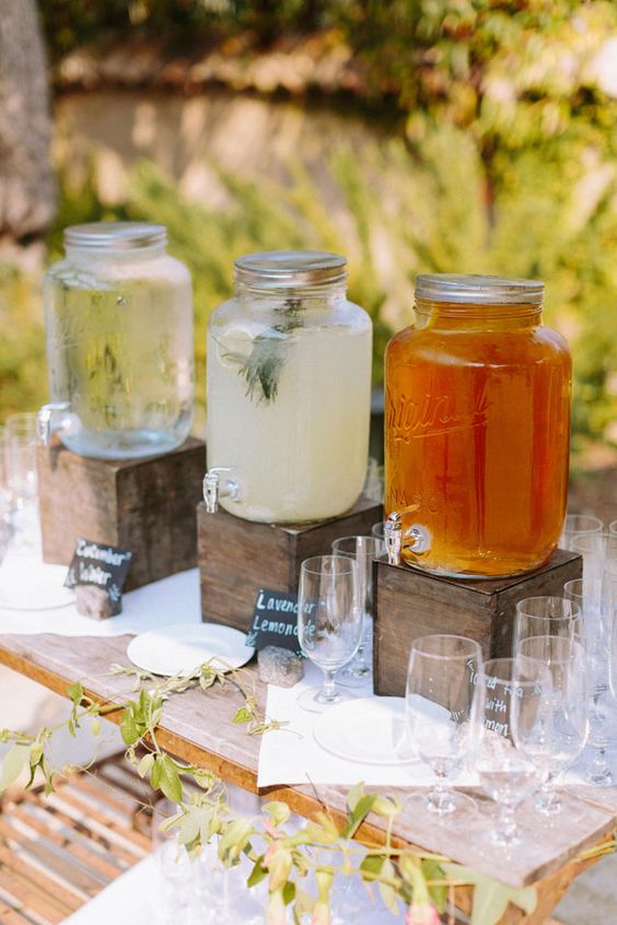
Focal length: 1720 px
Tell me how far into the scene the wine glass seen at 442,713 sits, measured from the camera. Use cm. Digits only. 184.3
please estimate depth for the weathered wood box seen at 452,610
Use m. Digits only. 2.058
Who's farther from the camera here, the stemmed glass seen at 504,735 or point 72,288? point 72,288
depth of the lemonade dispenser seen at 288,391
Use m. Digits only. 2.195
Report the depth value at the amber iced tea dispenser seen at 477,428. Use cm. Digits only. 200.9
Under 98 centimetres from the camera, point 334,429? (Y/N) N
